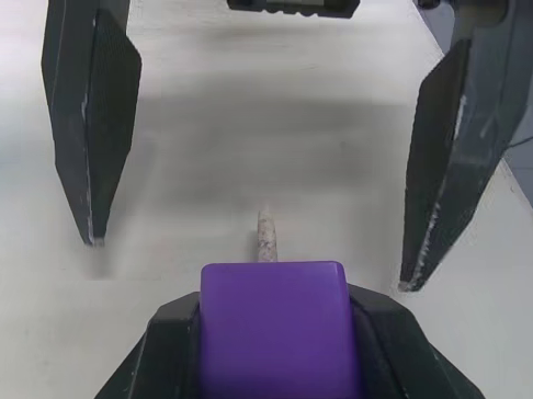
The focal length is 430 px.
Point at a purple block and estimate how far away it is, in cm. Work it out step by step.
Location: (280, 345)
Edges: (200, 352), (354, 350)
Size in the image = √((354 − 200)² + (352 − 350)²) = 154 px
Real size ≈ 2.7 cm
Depth = focal length × real size / size in the image = 430 × 2.7 / 154 = 7.5 cm
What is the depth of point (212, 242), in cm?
12.0
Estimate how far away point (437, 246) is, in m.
0.089
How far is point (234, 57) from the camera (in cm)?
16.8
